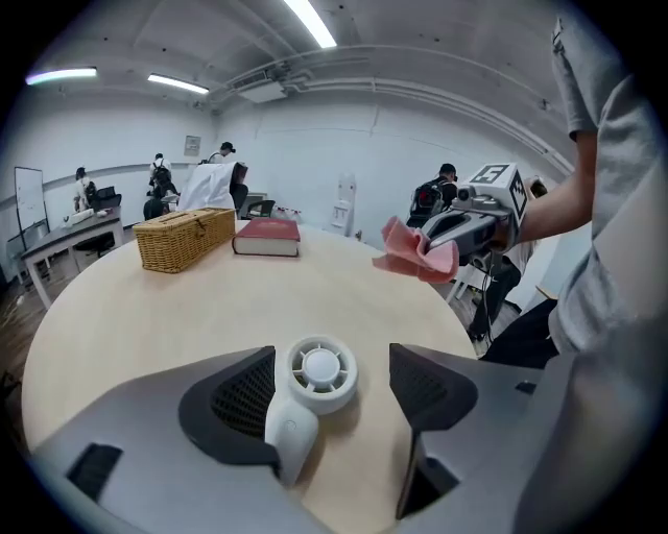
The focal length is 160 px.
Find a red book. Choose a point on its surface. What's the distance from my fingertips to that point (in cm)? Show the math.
Where the fingertips would meet: pixel (344, 342), depth ~ 11.0 cm
Red book: pixel (265, 236), depth ~ 38.8 cm
Forward = object depth - fingertip depth = 38.8 - 11.0 = 27.8 cm
Right of the fingertips ~ -18.5 cm
Down from the fingertips ~ -14.2 cm
Distance = sqrt(forward**2 + right**2 + down**2) = sqrt(27.8**2 + (-18.5)**2 + (-14.2)**2) = 36.3 cm
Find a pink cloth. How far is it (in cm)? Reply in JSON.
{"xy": [436, 266], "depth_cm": 12.5}
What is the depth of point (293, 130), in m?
2.472
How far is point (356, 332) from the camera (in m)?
0.229
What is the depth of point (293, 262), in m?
0.397
